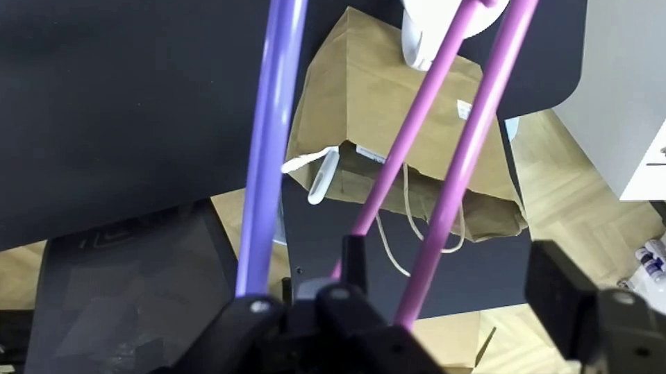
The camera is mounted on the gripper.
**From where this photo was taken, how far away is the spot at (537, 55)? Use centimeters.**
80.4 cm or so.

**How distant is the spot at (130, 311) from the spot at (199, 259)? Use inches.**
Somewhere around 7.0 in.

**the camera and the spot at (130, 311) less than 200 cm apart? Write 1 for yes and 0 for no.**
1

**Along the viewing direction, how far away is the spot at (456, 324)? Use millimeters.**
About 1999 mm from the camera.

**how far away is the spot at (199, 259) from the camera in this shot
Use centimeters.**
Approximately 103.1 cm.

